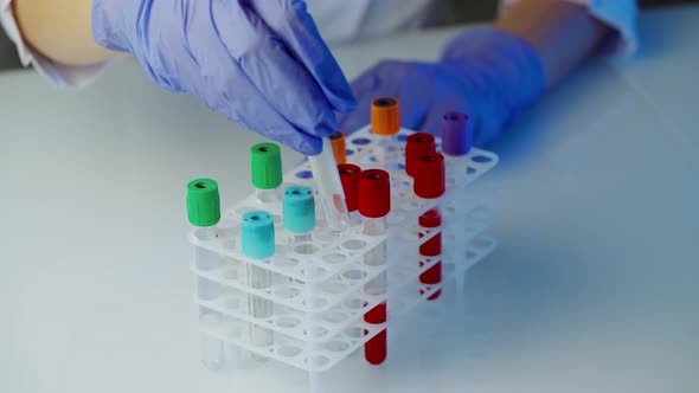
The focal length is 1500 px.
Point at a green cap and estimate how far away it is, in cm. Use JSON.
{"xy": [203, 203], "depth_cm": 78.4}
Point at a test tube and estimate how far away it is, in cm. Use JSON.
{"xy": [374, 257], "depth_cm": 80.7}
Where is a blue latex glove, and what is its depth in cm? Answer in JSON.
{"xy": [456, 85], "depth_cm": 106.4}
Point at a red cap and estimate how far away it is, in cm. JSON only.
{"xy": [350, 184], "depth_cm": 80.7}
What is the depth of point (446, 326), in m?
0.877
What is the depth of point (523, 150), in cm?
106.2
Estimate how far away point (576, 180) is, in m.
1.022
